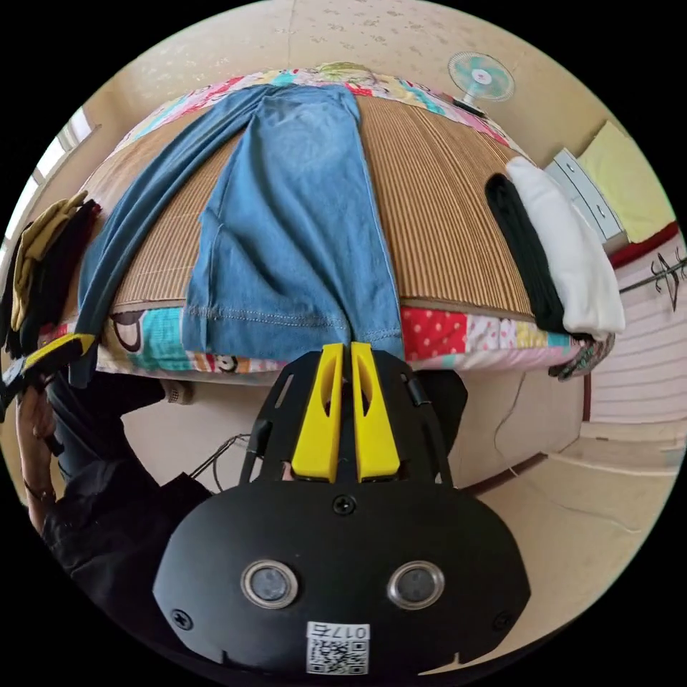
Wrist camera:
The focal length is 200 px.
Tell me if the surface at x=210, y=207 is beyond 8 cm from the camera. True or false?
True.
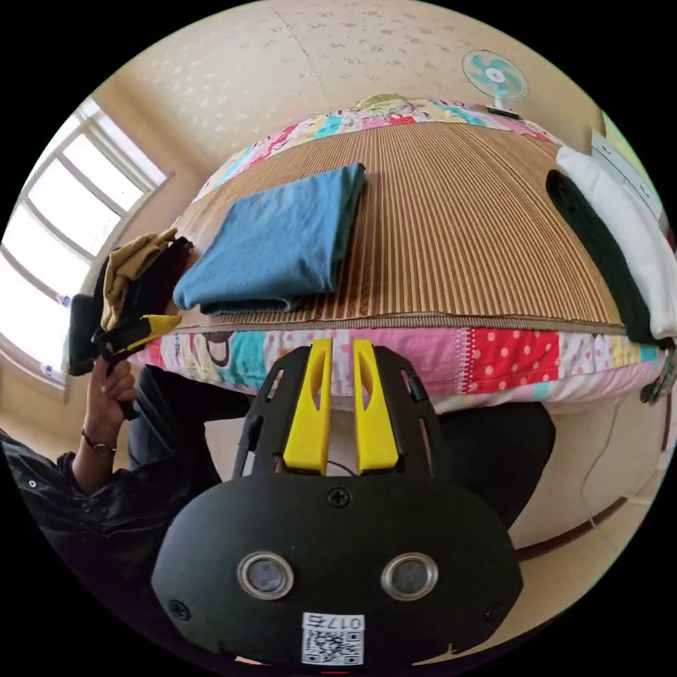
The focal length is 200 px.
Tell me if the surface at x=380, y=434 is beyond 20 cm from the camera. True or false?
False.
